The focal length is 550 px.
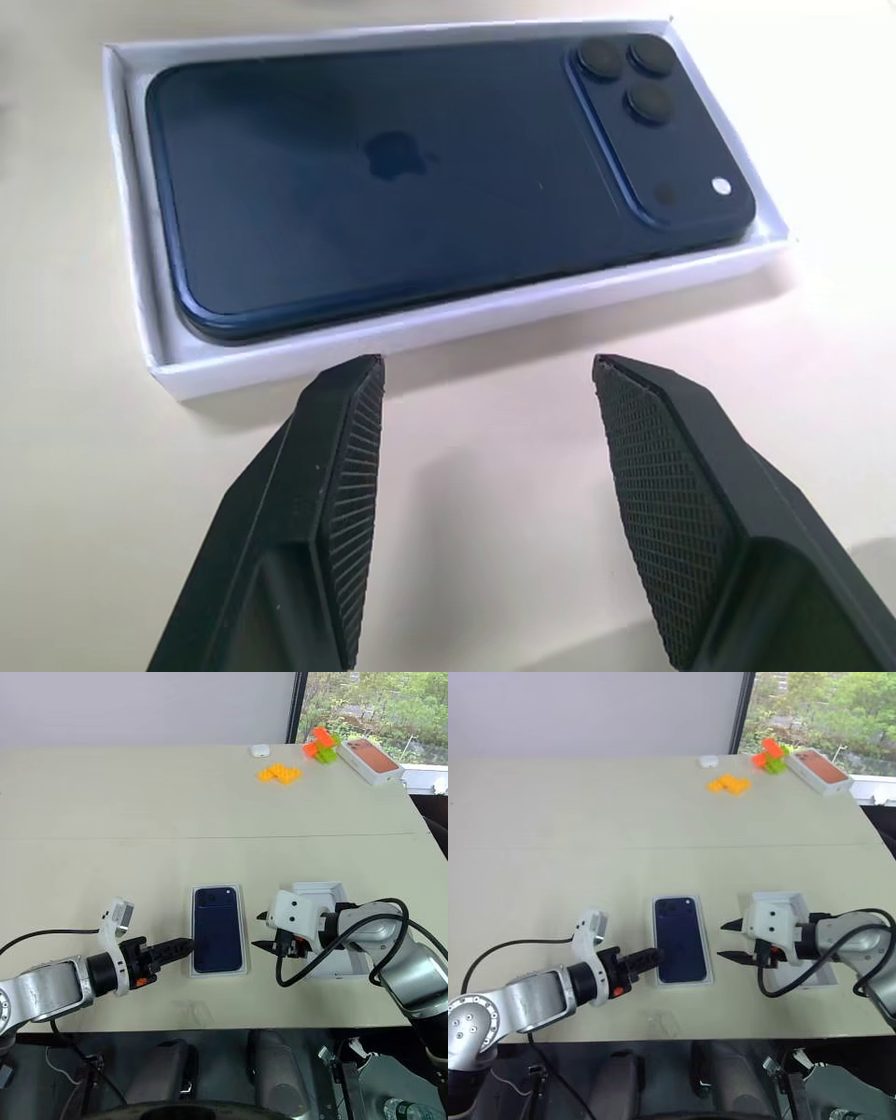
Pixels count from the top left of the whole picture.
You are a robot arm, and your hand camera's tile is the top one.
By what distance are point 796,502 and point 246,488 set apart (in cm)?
6.2

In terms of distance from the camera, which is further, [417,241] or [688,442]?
[417,241]

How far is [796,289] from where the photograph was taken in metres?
0.17

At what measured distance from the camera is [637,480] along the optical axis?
3.20 inches

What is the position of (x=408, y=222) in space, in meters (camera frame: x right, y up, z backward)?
(-0.008, 0.029, -0.139)

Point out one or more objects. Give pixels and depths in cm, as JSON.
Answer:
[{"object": "white box", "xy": [421, 327], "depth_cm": 13.3}]

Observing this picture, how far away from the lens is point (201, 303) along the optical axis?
121 millimetres

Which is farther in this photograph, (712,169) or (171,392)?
(712,169)

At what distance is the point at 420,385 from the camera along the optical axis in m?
0.14

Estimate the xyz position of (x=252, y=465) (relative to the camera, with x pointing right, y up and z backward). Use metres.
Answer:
(-0.023, -0.016, -0.067)

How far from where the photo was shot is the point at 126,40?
6.40 inches

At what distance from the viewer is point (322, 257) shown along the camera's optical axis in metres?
0.13

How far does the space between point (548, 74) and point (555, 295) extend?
0.08 m

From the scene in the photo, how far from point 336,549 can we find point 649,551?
0.144 feet

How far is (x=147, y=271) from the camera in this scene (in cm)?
12.8

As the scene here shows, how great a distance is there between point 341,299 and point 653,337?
0.285ft

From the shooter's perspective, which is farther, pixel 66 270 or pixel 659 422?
pixel 66 270

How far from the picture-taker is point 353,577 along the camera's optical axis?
6.9cm
